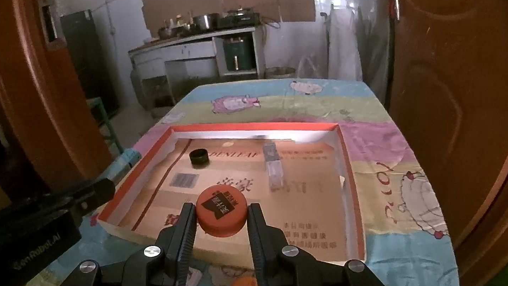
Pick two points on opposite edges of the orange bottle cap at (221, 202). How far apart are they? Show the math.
Actual size ≈ 3.1 cm
Opposite edges: (220, 184), (224, 237)
Apparent size = sqrt((224 - 220)^2 + (237 - 184)^2) = 53 px
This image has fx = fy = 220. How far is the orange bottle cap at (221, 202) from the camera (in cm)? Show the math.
Depth = focal length * actual size / apparent size = 220 * 3.1 / 53 = 12.9 cm
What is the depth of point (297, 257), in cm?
6.9
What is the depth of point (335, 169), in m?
0.27
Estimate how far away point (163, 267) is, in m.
0.07
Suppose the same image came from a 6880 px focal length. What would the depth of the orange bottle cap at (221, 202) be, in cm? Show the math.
Depth = focal length * actual size / apparent size = 6880 * 3.1 / 53 = 402.4 cm
